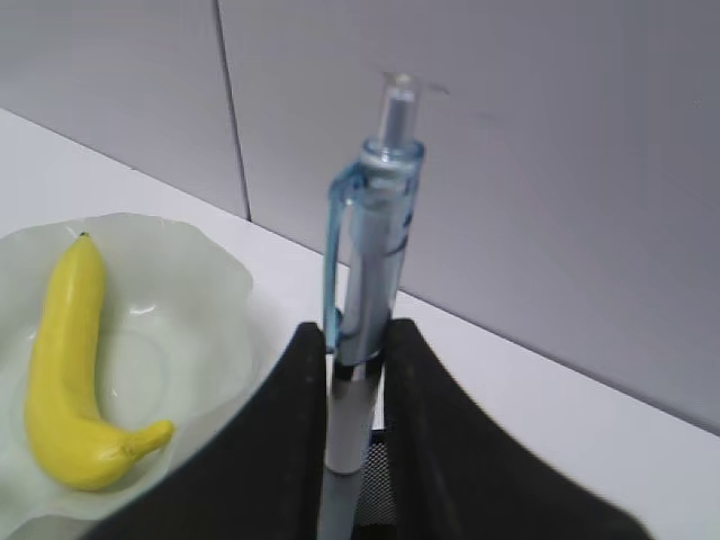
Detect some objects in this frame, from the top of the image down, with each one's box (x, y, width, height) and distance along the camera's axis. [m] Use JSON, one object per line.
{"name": "white bowl", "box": [0, 214, 268, 325], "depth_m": 0.363}
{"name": "yellow toy banana", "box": [25, 233, 148, 257], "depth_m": 0.268}

